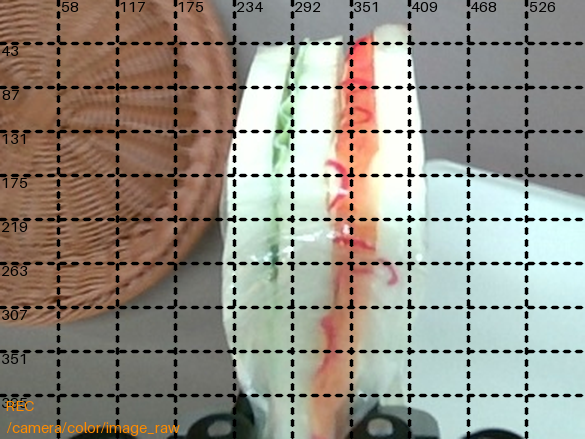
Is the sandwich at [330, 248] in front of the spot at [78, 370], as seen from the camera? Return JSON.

{"result": true}

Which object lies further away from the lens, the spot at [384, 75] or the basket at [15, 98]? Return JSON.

{"result": "basket at [15, 98]"}

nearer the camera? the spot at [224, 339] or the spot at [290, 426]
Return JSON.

{"result": "spot at [290, 426]"}

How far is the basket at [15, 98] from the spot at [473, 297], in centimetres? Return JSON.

{"result_cm": 37.2}

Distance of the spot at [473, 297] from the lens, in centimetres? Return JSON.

{"result_cm": 49.0}

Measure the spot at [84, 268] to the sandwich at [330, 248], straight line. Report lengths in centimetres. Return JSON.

{"result_cm": 37.7}

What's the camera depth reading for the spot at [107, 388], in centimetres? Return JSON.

{"result_cm": 52.9}

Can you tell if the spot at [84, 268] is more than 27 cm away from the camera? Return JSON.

{"result": true}

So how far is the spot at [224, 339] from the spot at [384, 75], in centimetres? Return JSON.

{"result_cm": 36.9}

